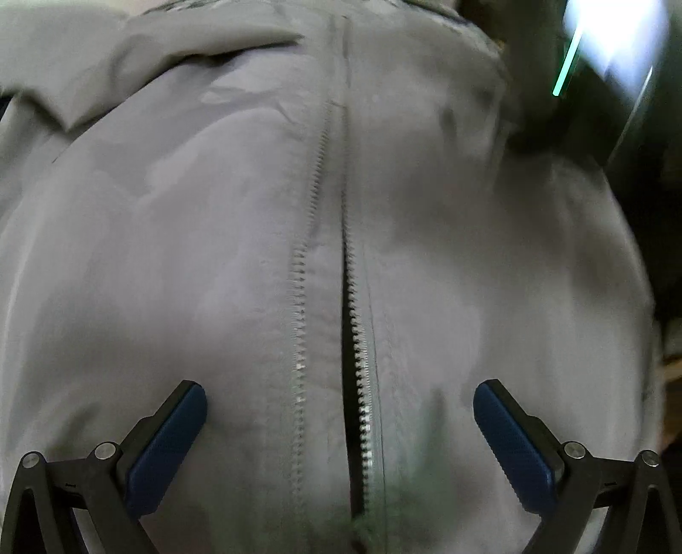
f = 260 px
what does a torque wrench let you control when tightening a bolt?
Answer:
how much torque is applied
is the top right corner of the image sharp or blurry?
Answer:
It's blurry, with a bright, smeared glare.
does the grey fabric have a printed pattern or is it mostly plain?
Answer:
It's mostly plain, with creases and soft folds.
In this picture, how far from the camera is the light grey zip jacket @ (213, 277) (inches)? Leave out the unit.
Answer:
5.0
How far is pixel (170, 448) from me, looking through this camera (inches)? Leave out the unit.
Answer:
2.7
How far back from the lens is pixel (170, 201) (inches)? Leave out the unit.
Answer:
5.6
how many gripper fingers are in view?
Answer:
Two gripper fingers are in view, one on each side.
